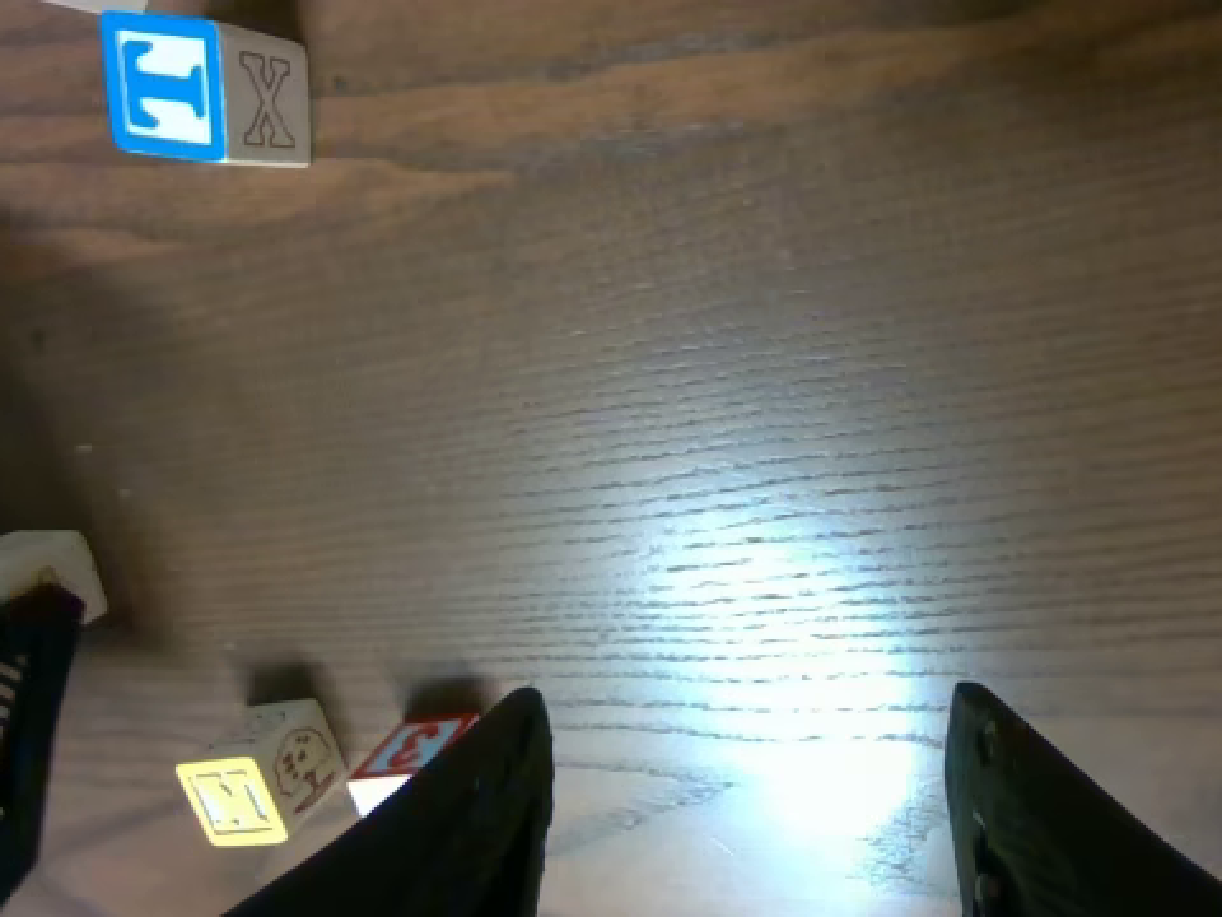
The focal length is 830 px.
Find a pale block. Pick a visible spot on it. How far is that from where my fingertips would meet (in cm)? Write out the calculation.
Where the fingertips would meet: at (734, 758), depth ≈ 9.5 cm
Pale block: at (266, 773), depth ≈ 24.4 cm
Forward = object depth − fingertip depth = 24.4 − 9.5 = 14.9 cm
Right of the fingertips ≈ -14.0 cm
Down from the fingertips ≈ 6.0 cm
Distance = √(forward² + right² + down²) = √(14.9² + (-14.0)² + 6.0²) = 21.3 cm
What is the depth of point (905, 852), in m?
0.25
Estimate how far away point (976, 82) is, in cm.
18.3
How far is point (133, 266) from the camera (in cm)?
23.5
